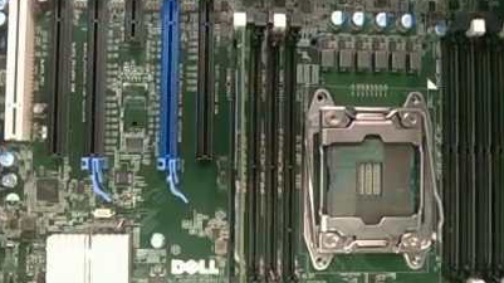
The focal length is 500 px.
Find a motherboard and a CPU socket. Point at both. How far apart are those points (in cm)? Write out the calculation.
Motherboard: pixel (258, 116), depth ≈ 28.7 cm
CPU socket: pixel (370, 176), depth ≈ 28.8 cm
Gap in the image plane ≈ 7.4 cm
Depth gap = 28.8 - 28.7 = 0.1 cm
Total distance = √(gap in the image plane² + depth gap²) = √(7.4² + 0.1²) = 7.4 cm
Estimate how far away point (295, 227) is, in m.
0.285
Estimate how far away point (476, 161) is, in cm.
29.3
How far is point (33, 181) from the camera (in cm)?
27.9
